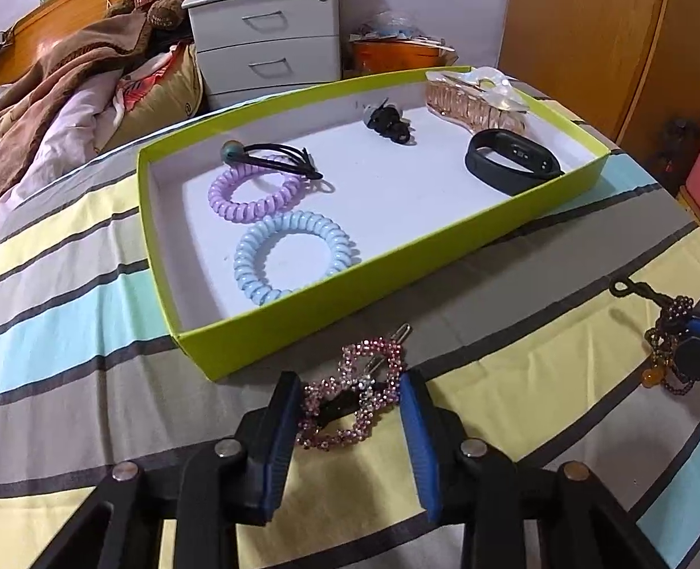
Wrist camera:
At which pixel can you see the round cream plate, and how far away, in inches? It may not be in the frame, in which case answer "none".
none

Any pink rhinestone hair clip in view? Reply YES or NO.
YES

Locate the lime-green cardboard tray and estimate the distance from the camera (inches). It may not be in the frame, in which case answer "none".
x=354, y=298, 5.3 inches

